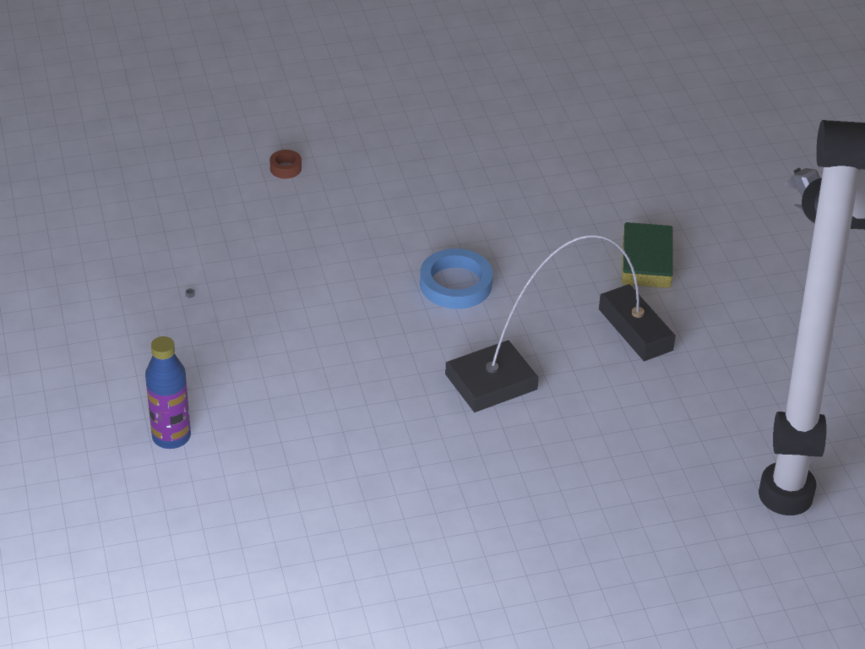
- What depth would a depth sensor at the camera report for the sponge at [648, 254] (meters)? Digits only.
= 2.89
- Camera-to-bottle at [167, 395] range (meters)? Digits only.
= 2.55
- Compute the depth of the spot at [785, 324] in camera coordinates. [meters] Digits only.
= 2.83
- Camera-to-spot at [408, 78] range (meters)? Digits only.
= 3.25
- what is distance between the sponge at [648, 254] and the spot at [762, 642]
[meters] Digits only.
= 0.70
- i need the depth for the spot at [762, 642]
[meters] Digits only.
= 2.40
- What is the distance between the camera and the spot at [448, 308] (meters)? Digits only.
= 2.83
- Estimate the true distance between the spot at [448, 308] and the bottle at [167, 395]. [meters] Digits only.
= 0.48
